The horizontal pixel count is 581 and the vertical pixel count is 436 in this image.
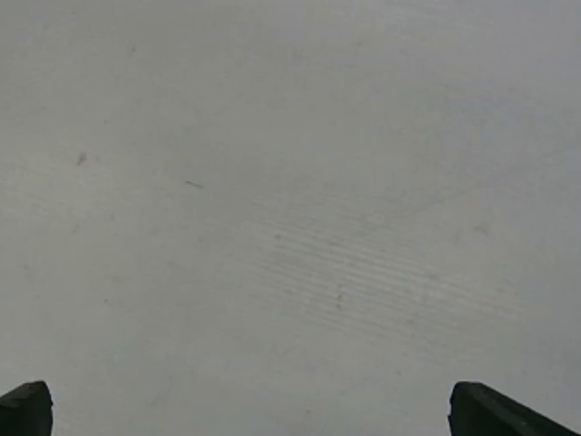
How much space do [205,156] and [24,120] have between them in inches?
3.97

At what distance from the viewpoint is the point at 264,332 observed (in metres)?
0.34

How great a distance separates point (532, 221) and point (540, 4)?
0.375 ft

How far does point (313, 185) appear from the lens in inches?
13.91

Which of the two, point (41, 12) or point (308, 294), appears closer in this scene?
point (308, 294)

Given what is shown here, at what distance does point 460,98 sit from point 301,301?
133mm

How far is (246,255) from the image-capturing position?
347mm

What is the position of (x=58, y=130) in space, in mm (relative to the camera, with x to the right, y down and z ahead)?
(-124, -46, 361)

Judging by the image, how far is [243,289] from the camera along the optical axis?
34.4cm

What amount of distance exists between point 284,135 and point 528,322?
156mm

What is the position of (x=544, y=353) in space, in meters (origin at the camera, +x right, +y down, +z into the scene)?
(0.127, 0.068, 0.336)

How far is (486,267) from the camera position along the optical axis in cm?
34.4

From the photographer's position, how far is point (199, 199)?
1.158ft

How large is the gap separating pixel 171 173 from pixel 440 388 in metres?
0.18

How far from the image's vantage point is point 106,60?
36.8 centimetres

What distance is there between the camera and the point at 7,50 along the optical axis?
0.37m

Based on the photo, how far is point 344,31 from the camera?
0.37 meters

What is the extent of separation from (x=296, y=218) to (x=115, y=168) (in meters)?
0.10

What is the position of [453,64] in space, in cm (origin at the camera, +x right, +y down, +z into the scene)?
(8.4, -7.9, 36.4)
